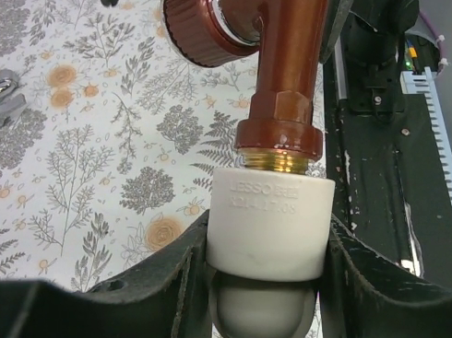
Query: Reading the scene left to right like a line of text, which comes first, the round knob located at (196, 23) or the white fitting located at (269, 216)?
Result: the round knob
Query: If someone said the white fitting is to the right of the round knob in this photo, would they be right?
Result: yes
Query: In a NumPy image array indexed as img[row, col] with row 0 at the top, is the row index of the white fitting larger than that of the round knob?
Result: yes
